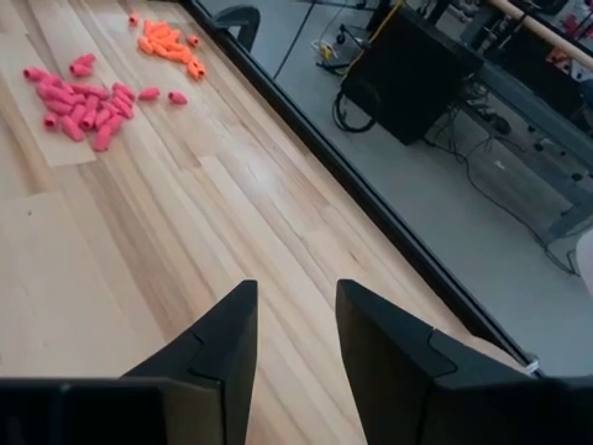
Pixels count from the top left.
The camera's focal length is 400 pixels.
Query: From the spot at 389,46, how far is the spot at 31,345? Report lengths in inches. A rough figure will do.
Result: 95 in.
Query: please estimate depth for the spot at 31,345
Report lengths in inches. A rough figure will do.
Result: 9 in.
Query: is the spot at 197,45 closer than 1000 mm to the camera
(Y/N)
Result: Y.
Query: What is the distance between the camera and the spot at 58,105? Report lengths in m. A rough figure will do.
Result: 0.36 m.
